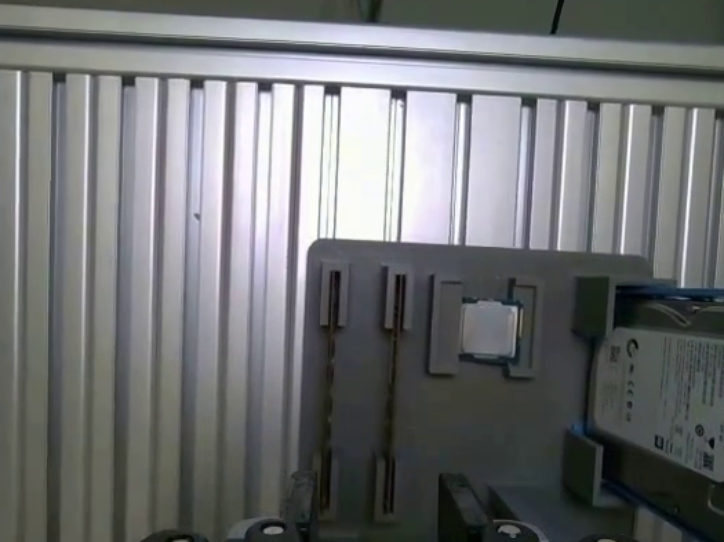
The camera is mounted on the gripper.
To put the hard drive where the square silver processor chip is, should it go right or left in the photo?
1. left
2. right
1.
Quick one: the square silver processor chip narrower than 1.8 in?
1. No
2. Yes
2.
